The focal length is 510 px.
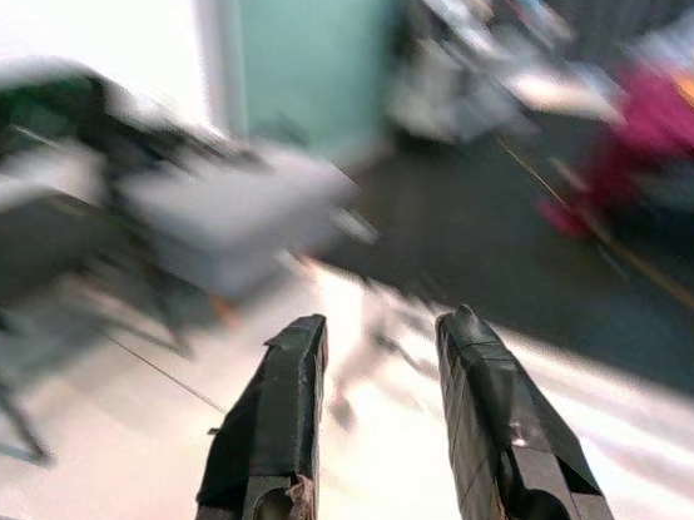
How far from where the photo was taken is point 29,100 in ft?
2.67

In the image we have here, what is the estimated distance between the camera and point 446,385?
9.4cm

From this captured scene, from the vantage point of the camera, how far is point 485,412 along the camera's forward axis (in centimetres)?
7.2

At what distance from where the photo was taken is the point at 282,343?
0.284 ft

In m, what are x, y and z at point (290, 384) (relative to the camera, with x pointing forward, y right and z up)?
(0.076, -0.009, -0.019)

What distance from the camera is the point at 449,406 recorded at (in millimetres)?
89

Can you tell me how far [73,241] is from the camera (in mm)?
920

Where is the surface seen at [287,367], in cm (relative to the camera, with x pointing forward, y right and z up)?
(7.9, -0.9, -1.7)

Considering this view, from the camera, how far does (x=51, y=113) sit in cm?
83.9

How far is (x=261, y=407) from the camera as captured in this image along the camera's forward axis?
7.0cm

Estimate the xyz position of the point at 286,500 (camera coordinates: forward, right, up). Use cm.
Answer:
(6.1, -0.7, -3.0)

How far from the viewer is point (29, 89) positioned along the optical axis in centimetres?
81.3
